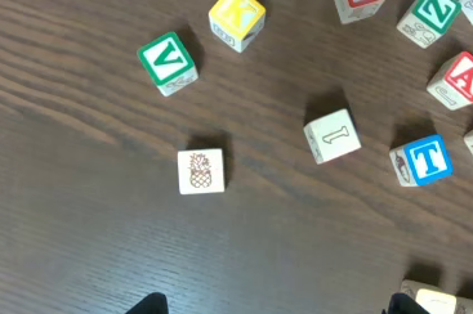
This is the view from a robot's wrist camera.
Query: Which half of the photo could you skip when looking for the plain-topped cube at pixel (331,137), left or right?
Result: Left
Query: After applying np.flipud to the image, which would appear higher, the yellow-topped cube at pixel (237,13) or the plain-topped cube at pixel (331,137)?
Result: The plain-topped cube
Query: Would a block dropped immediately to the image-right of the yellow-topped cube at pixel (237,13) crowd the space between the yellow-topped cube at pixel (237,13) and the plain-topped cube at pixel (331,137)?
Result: Yes
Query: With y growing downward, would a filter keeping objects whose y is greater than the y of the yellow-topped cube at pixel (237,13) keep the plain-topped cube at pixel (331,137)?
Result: Yes
